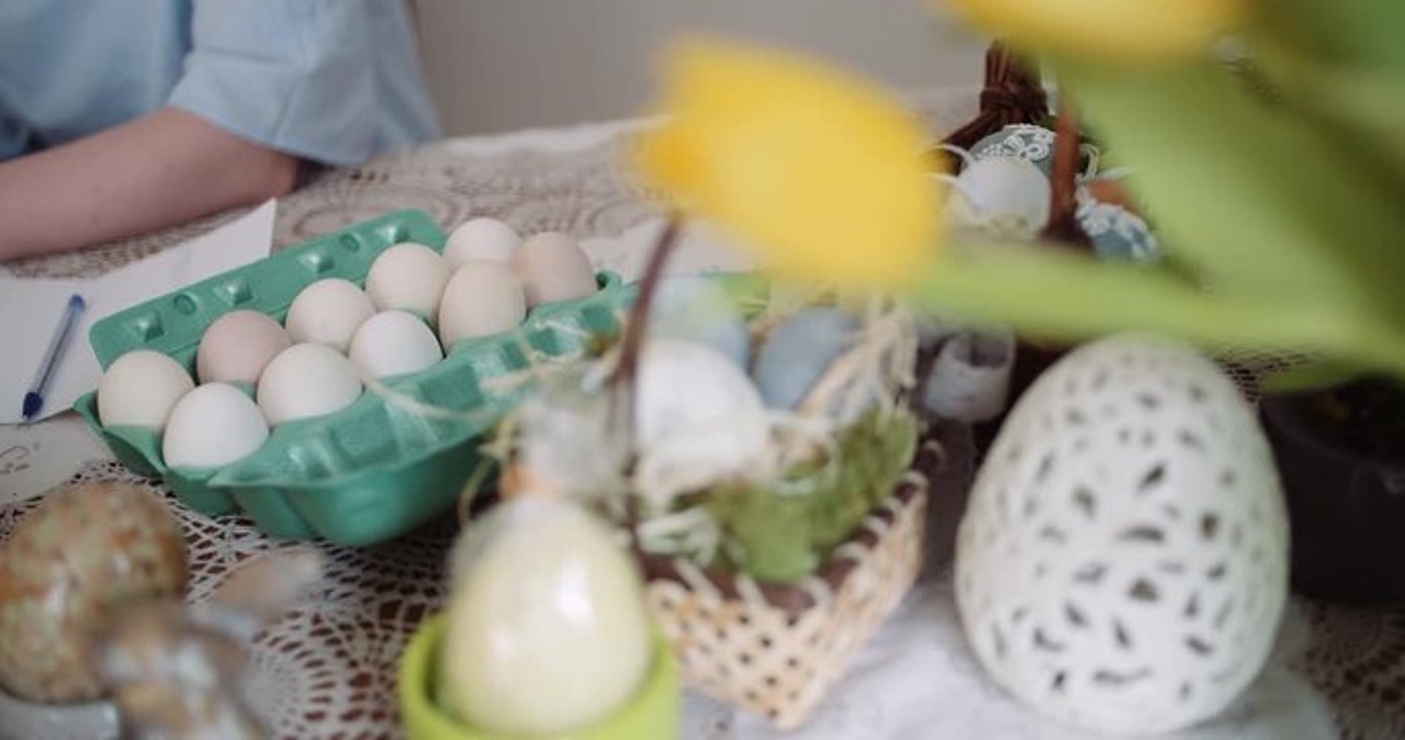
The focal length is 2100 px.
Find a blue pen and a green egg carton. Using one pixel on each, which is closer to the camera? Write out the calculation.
Blue pen: pixel (52, 356), depth: about 119.7 cm
Green egg carton: pixel (367, 436), depth: about 99.3 cm
Compare the depths: 99.3 < 119.7
Closer: green egg carton
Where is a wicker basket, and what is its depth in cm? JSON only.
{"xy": [790, 617], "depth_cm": 80.9}
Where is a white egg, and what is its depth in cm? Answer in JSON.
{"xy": [694, 418], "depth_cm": 80.7}
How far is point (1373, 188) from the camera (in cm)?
72.6
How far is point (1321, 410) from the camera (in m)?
0.88
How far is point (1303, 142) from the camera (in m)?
0.71
